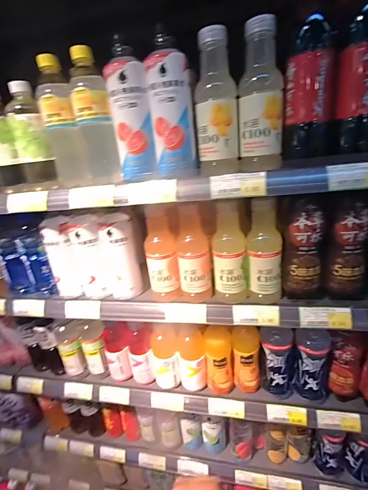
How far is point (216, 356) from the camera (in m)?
0.587
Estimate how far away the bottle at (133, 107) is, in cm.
42.1
